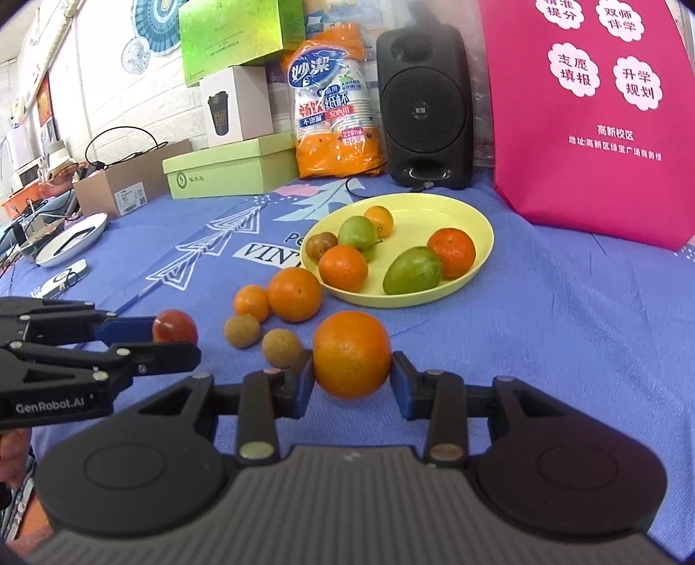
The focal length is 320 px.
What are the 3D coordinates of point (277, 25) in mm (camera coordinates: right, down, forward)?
(-119, -415, 399)

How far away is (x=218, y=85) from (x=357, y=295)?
0.506m

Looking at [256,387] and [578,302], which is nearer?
[256,387]

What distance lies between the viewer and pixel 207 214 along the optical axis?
18.86 inches

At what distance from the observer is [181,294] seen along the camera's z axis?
29.8 cm

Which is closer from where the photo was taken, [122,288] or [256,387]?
[256,387]

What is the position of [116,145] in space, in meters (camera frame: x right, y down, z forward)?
(-0.837, -0.478, 0.858)

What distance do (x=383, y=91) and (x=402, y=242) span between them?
0.233 m

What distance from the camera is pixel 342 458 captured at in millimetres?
55

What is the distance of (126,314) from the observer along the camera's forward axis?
27.8 centimetres

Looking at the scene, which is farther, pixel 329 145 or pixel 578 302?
pixel 329 145

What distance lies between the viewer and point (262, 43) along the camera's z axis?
42.6 cm

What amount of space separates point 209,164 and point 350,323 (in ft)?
1.704

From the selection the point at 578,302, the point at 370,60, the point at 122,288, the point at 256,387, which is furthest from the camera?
the point at 370,60

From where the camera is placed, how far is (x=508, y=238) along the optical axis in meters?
0.287

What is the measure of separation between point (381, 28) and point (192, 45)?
15.29 inches

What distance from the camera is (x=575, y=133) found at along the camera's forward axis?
0.856 ft

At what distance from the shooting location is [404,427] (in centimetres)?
15.5

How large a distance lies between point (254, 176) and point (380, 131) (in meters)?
0.223

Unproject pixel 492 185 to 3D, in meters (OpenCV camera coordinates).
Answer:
(0.191, -0.125, 0.392)

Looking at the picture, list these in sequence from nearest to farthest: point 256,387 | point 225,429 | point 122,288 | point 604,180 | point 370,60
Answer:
point 256,387, point 225,429, point 604,180, point 122,288, point 370,60

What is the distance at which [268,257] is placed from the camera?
0.330 metres

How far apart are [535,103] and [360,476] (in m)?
0.368
